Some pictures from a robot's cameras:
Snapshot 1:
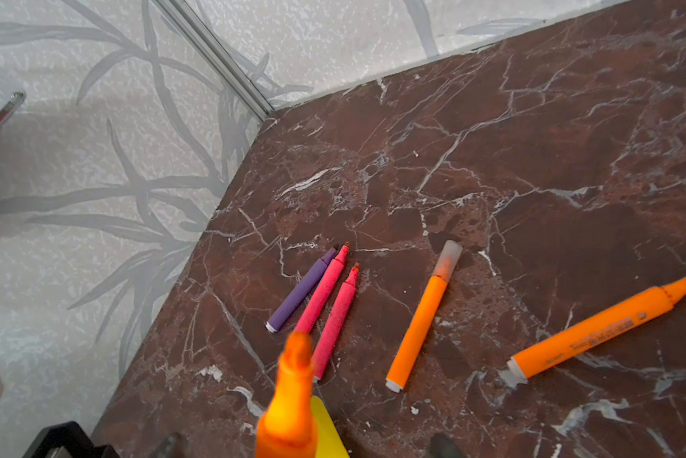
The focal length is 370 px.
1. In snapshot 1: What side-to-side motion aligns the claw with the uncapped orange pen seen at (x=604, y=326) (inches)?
7.7 in right.
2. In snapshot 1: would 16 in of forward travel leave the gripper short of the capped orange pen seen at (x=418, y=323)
No.
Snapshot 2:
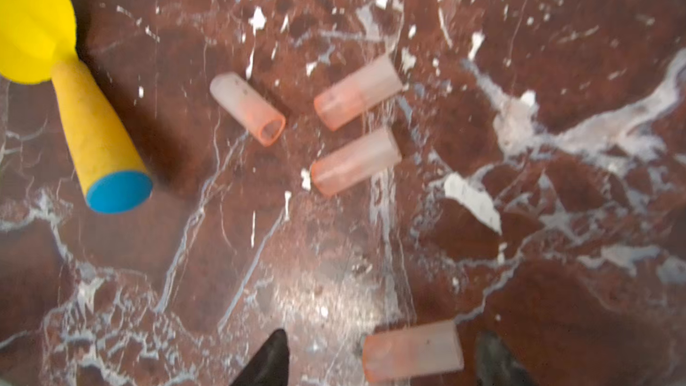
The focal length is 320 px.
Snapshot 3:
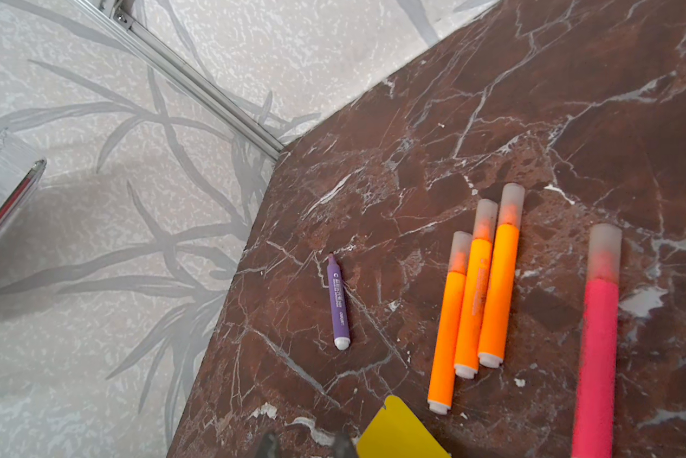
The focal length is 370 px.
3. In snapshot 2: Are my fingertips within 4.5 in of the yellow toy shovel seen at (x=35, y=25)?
No.
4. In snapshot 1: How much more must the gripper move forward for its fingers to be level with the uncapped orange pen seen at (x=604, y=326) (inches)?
4.8 in.
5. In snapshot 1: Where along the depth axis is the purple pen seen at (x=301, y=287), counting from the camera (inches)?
16.7 in.
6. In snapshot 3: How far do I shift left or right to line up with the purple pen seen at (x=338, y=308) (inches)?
1.7 in right.
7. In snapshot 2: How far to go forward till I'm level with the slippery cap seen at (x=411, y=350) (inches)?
0.5 in.
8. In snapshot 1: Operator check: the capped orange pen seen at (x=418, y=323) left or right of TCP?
Right.
